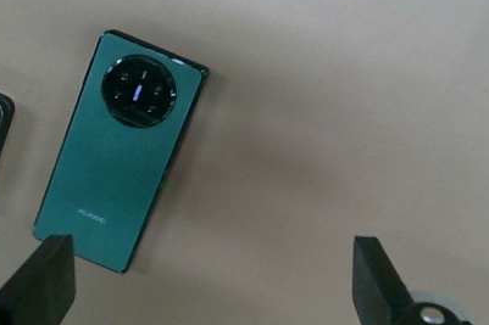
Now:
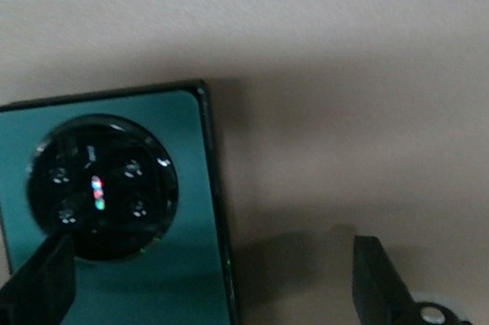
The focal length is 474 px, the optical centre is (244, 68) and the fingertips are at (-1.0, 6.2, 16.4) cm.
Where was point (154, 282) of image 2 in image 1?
[138, 143]
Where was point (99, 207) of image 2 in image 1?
[134, 99]
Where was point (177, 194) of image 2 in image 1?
[170, 111]
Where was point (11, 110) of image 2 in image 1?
[118, 35]
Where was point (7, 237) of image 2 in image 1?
[83, 89]
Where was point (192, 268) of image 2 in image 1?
[156, 148]
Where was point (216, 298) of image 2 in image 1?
[157, 172]
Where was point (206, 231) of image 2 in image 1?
[172, 137]
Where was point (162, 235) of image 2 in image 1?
[153, 126]
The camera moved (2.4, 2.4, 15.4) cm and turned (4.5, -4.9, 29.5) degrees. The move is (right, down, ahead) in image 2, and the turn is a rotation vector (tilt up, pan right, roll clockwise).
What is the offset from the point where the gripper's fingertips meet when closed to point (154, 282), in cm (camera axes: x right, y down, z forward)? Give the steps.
In image 1: (138, 143)
Lens distortion: small
Corrected for the turn = (138, 143) rotated by (-4.5, 4.9, -29.5) degrees = (237, 212)
Shift in x = 237 - 154 = 83 px
Pixels from centre = 237 - 244 = -7 px
Depth = (focal length * move right - pixels from centre * move ahead) / shift = (474 * 2.4 - (-7) * 15.4) / 83 = (1137.6 - (-107.8)) / 83 = 1245.4 / 83 = 15.0 cm
Right of the camera = (x - centre x) * depth / focal length = (154 - 244) * 15.0 / 474 = -2.8 cm
Down from the camera = (y - centre y) * depth / focal length = (282 - 68) * 15.0 / 474 = 6.8 cm
From the fingertips = (right, down, depth) - fingertips = (-2.8, 6.8, 15.0) - (-1.0, 6.2, 16.4) = (-1.8, 0.6, -1.4) cm
Between the fingers? yes
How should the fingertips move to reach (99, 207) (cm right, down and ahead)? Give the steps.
In image 1: (134, 99)
Lens distortion: small
Corrected for the turn = (134, 99) rotated by (-4.5, 4.9, -29.5) degrees = (212, 174)
Shift in x = 212 - 99 = 113 px
Pixels from centre = 212 - 244 = -32 px
Depth = (focal length * move right - pixels from centre * move ahead) / shift = (474 * 2.4 - (-32) * 15.4) / 113 = (1137.6 - (-492.8)) / 113 = 1630.4 / 113 = 14.4 cm
Right of the camera = (x - centre x) * depth / focal length = (99 - 244) * 14.4 / 474 = -4.4 cm
Down from the camera = (y - centre y) * depth / focal length = (207 - 68) * 14.4 / 474 = 4.2 cm
From the fingertips = (right, down, depth) - fingertips = (-4.4, 4.2, 14.4) - (-1.0, 6.2, 16.4) = (-3.4, -2.0, -2.0) cm
Between the fingers? no
